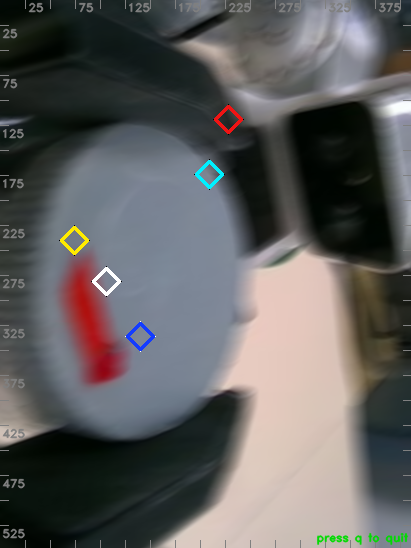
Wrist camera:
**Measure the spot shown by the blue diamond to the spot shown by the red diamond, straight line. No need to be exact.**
0.04 m.

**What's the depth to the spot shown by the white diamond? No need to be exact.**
0.07 m.

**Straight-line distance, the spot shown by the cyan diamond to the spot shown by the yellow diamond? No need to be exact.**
0.03 m.

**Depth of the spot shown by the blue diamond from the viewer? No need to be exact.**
0.08 m.

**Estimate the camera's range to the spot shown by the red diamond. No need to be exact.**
0.08 m.

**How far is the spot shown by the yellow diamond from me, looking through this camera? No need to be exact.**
0.07 m.

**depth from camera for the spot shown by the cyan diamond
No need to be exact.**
0.09 m.

